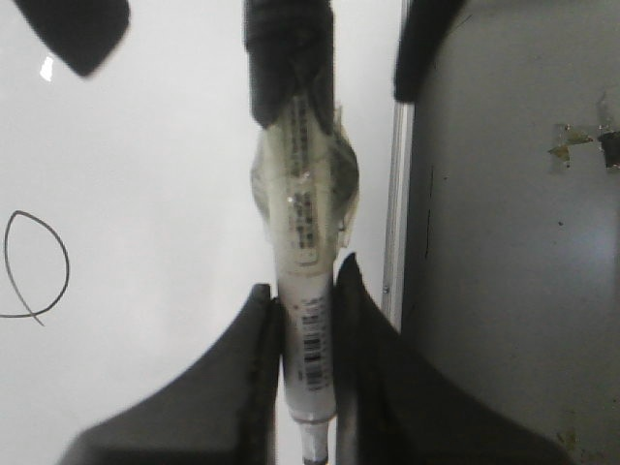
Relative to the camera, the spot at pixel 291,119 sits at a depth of 10.1 centimetres.
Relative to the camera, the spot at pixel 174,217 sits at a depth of 29.3 centimetres.
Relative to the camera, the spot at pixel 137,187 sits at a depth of 28.3 centimetres.
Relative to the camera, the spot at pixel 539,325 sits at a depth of 89.6 centimetres.
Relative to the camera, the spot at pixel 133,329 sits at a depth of 28.0 centimetres.
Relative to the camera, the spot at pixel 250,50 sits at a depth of 9.9 centimetres.
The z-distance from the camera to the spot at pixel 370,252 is 35.8 centimetres.
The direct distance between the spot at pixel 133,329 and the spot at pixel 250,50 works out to 22.7 centimetres.
